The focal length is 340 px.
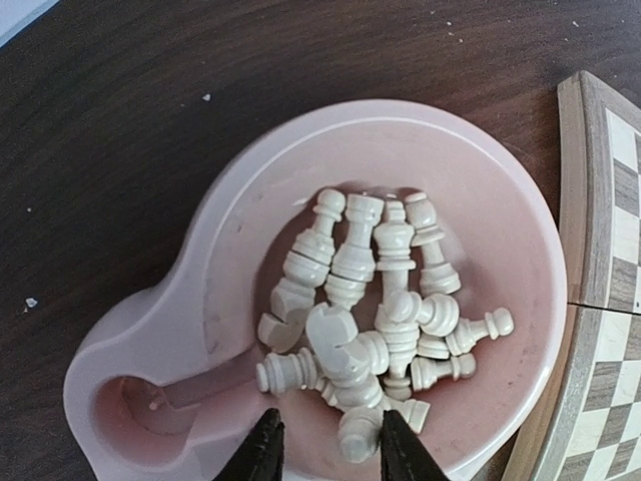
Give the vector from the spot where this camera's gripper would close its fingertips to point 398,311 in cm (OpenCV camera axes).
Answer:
(2.3, -3.1, 2.5)

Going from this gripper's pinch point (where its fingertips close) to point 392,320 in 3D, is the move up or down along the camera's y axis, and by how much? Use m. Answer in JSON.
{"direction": "up", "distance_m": 0.028}

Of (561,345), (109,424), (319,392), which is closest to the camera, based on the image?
(109,424)

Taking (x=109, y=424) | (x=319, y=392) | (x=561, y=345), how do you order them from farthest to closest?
(x=561, y=345) > (x=319, y=392) > (x=109, y=424)

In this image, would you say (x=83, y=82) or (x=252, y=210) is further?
(x=83, y=82)

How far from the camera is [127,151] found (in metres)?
0.136

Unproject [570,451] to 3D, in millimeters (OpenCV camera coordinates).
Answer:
(138, 116, 136)

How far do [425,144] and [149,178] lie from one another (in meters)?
0.118

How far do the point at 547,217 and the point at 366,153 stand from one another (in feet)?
0.234

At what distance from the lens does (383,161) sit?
0.119 meters

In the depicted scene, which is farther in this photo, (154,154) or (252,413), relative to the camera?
(154,154)

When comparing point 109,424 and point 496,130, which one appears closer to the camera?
point 109,424

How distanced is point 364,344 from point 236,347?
0.044 metres

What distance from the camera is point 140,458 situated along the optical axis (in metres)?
0.088

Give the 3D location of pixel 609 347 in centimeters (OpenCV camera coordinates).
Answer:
(15.8, 5.5, 14.1)

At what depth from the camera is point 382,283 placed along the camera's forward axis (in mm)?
143

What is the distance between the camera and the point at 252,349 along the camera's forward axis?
0.116m

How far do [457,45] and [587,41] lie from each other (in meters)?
0.143

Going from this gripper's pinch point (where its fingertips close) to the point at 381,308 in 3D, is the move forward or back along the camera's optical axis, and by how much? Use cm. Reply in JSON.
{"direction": "forward", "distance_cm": 3.3}

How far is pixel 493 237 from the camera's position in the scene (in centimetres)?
12.4

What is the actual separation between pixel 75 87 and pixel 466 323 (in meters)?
0.224

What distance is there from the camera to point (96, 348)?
8.5 centimetres

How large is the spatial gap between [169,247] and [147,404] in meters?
0.067

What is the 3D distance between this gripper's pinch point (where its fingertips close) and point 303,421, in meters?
0.018

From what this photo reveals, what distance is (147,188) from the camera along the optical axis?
137 mm

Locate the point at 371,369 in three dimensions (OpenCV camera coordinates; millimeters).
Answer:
(14, 41, 112)

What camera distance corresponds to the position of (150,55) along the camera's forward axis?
0.138m
